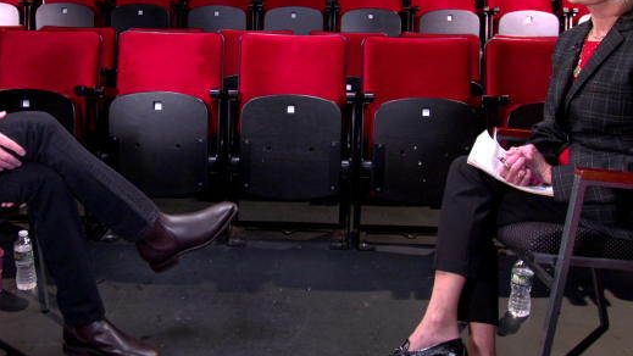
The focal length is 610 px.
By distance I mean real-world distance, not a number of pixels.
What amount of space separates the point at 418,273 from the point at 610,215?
93 centimetres

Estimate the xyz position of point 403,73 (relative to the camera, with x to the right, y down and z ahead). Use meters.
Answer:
(0.37, -0.45, 2.62)

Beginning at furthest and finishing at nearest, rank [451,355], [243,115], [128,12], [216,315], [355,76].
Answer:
[128,12] > [355,76] > [243,115] > [216,315] > [451,355]

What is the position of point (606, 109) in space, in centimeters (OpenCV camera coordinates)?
(64, -16, 140)

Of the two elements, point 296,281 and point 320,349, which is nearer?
point 320,349

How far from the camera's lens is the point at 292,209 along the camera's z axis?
292 cm

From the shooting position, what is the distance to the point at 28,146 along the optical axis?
4.66 feet

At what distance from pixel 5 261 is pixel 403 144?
1543mm

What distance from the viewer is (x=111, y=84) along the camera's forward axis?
2.87 meters

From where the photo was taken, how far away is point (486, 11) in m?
3.80

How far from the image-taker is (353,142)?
2.45 metres

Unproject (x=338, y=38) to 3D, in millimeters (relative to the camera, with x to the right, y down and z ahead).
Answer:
(91, -596, 2568)

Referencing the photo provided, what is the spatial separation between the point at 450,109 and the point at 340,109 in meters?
0.42

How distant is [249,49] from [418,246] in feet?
3.56

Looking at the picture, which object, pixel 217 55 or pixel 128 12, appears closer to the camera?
pixel 217 55

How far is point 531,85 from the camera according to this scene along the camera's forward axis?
8.78 ft

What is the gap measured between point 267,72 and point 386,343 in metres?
1.31

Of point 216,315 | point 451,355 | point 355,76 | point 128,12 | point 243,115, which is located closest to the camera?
point 451,355

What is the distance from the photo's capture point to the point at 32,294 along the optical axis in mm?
1952

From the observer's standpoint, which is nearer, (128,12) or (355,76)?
(355,76)

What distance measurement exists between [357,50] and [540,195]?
63.6 inches

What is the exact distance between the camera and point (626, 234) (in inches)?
53.9

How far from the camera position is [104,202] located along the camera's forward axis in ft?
4.78
